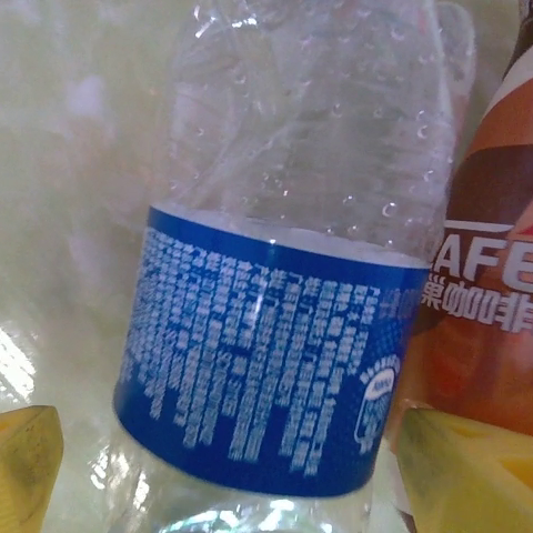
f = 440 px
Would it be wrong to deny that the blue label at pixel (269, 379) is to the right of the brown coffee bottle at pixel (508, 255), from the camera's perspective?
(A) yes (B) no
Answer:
B
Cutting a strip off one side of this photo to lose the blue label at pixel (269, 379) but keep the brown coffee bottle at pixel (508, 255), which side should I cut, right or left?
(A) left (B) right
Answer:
A
